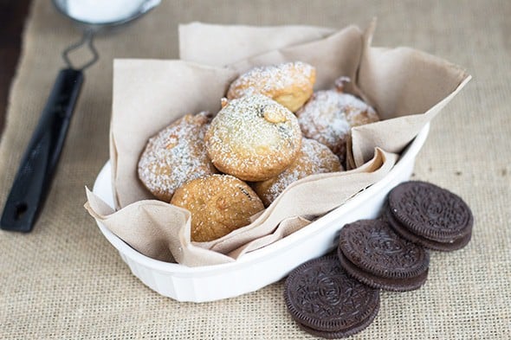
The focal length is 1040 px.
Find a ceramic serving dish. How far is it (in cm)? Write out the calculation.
Position in the image: (260, 259)
Opposite edges: (138, 277), (408, 178)
Span in pixels = √((408 − 138)² + (277 − 178)²) = 288 px
Real span ≈ 14.0 cm
Distance = focal length × real span / span in pixels = 1040 × 14.0 / 288 = 50.6 cm
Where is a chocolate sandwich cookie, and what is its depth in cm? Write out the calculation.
Position in the image: (329, 299)
Opposite edges: (286, 279), (373, 318)
Span in pixels = √((373 − 286)² + (318 − 279)²) = 95 px
Real span ≈ 4.6 cm
Distance = focal length × real span / span in pixels = 1040 × 4.6 / 95 = 50.4 cm
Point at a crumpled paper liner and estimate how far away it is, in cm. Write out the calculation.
Position in the image: (203, 90)
Opposite edges: (88, 191), (457, 67)
Span in pixels = √((457 − 88)² + (191 − 67)²) = 389 px
Real span ≈ 20.7 cm
Distance = focal length × real span / span in pixels = 1040 × 20.7 / 389 = 55.3 cm
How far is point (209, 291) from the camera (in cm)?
50.7
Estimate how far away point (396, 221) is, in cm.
52.4
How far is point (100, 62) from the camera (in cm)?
67.3
